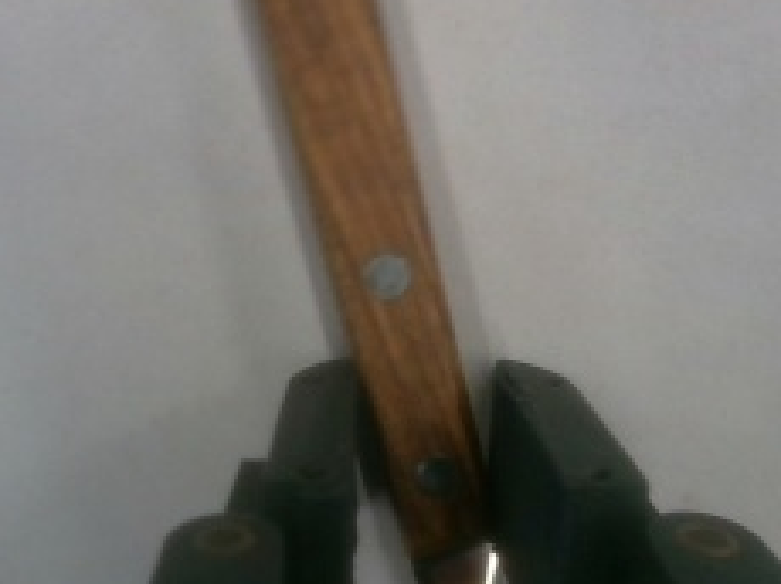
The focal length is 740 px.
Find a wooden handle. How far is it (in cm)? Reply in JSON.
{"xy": [405, 371], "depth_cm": 8.5}
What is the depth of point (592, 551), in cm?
7.0
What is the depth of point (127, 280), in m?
0.107
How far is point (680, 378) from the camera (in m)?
0.110
